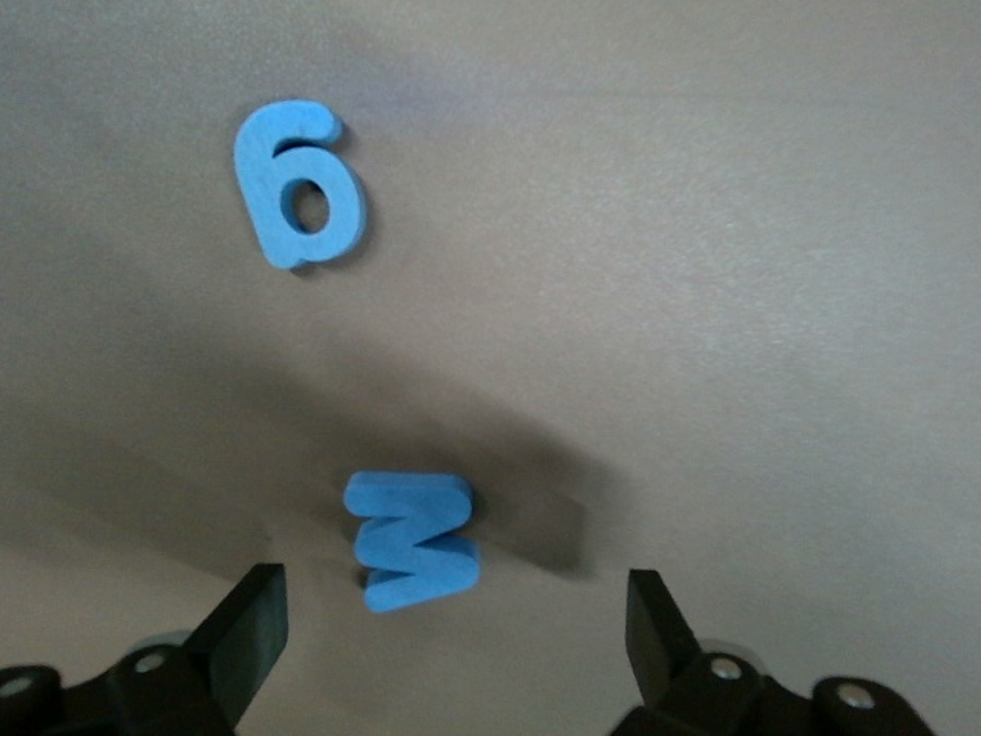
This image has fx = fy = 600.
**Question:** Rotate this image 180 degrees: would the blue round-bellied letter at (299,184) then appear higher than the small blue zigzag letter at (411,540)?
**Answer:** no

**Question:** To tow the blue round-bellied letter at (299,184) further from the centre of the photo, which side of it should the rope be tied to, right or left?
**Answer:** left

**Question:** Which side edge of the frame is the blue round-bellied letter at (299,184) farthest from: left or right?
**Answer:** right

